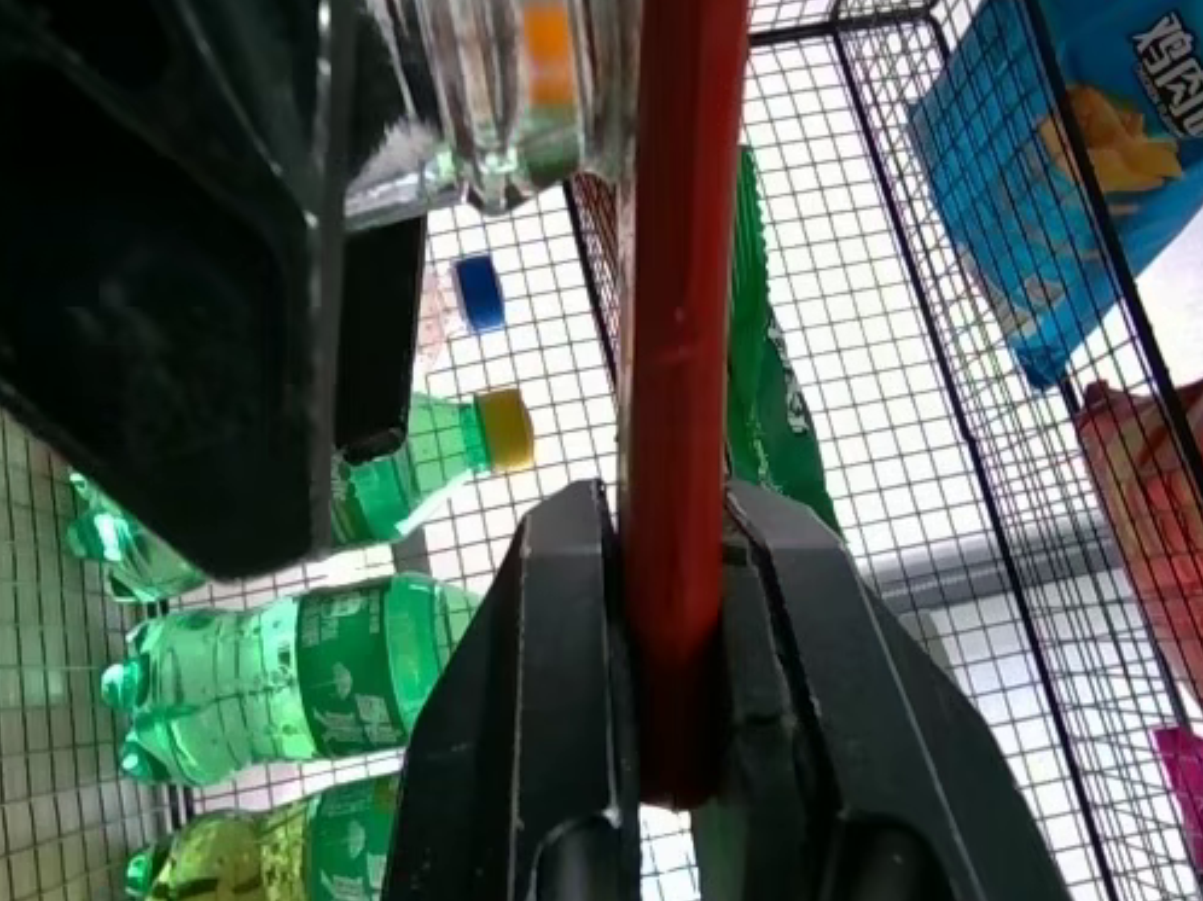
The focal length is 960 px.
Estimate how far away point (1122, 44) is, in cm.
28.4
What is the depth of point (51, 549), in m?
0.31
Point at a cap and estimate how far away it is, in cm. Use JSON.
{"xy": [501, 409], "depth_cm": 34.6}
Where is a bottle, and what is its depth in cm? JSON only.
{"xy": [317, 675], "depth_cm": 31.3}
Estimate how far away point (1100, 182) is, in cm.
30.7
